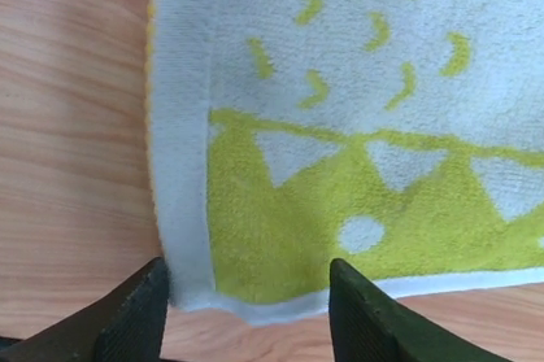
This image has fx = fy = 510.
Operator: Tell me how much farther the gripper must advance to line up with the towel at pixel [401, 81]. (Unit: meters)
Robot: 0.024 meters
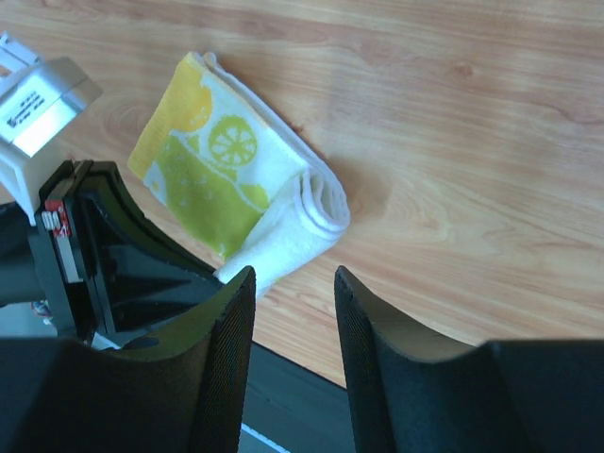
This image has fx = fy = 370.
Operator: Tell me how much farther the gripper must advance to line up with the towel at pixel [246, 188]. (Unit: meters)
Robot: 0.110 meters
